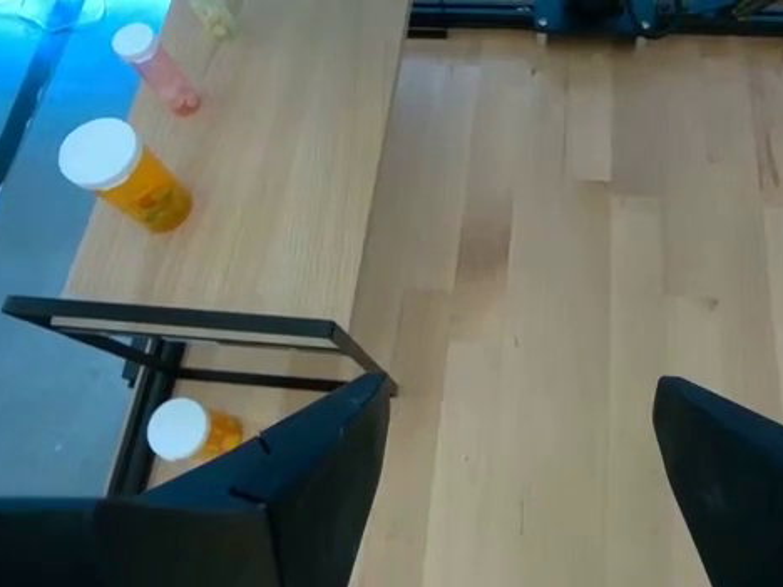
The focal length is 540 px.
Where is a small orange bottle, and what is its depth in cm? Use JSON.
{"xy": [111, 166], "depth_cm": 31.6}
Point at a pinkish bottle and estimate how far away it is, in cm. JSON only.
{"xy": [138, 44], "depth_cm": 34.9}
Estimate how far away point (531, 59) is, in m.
0.588
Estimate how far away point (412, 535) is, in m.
0.427
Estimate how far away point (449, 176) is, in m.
0.542
